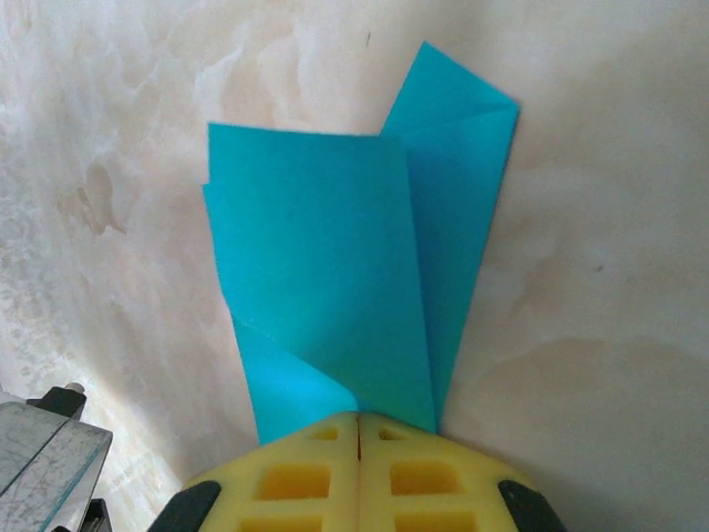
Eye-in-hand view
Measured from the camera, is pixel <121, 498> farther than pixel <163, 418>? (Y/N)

Y

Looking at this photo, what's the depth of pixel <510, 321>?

roughly 2.6 in

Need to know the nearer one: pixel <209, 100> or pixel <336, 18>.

pixel <336, 18>

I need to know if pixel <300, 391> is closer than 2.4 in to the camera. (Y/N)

N

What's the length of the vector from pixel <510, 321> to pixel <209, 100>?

roughly 3.3 in

